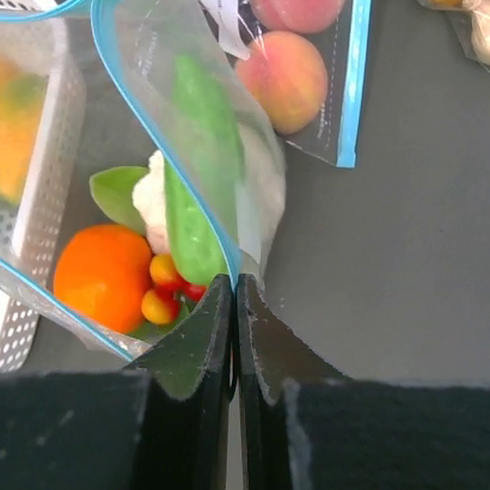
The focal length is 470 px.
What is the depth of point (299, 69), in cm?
33.7
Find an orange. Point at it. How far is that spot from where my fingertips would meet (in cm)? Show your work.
Where the fingertips would meet: pixel (235, 282), depth: about 14.9 cm
Orange: pixel (102, 280), depth: about 31.0 cm
Forward = object depth - fingertip depth = 31.0 - 14.9 = 16.1 cm
Right of the fingertips: about -9.2 cm
Down from the fingertips: about 2.0 cm
Straight-line distance = sqrt(forward^2 + right^2 + down^2) = sqrt(16.1^2 + (-9.2)^2 + 2.0^2) = 18.7 cm
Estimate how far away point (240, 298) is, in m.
0.12
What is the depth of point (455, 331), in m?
0.35
